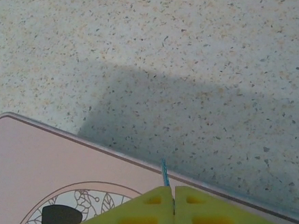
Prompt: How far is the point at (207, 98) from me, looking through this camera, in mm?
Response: 227mm from the camera.

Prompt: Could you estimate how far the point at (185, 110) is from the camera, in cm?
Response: Somewhere near 23.2cm.

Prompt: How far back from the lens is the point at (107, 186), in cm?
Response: Roughly 14.5cm.

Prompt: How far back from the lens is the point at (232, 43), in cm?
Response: Looks like 23.0cm.

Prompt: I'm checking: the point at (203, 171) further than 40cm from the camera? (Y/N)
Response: N

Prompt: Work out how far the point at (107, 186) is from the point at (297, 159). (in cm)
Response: 13.6cm or so.

